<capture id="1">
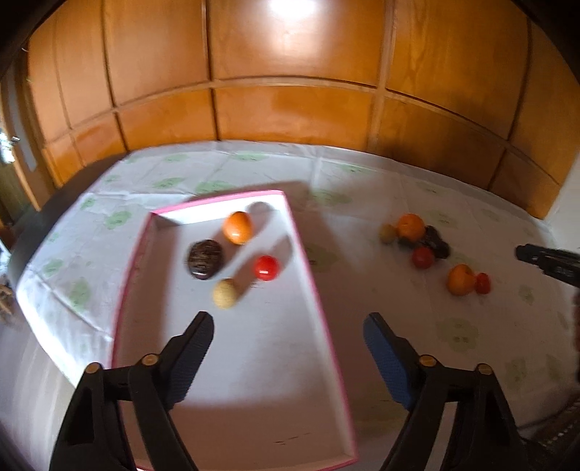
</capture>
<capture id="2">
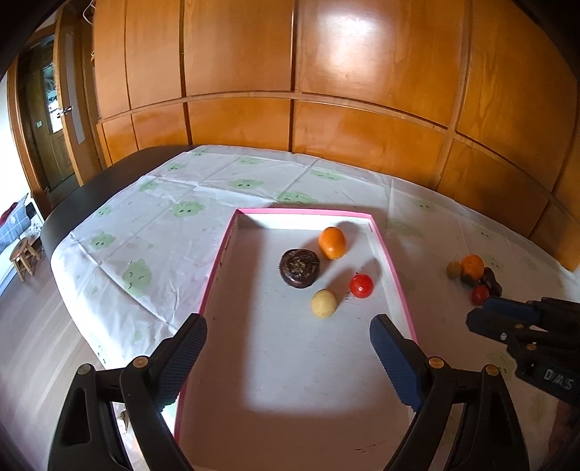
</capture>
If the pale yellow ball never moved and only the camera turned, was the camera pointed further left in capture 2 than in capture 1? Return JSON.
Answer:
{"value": "yes"}
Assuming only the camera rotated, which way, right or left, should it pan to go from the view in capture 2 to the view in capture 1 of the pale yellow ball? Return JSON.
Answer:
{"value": "right"}
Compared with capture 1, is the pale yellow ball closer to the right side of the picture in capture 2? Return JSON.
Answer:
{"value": "yes"}
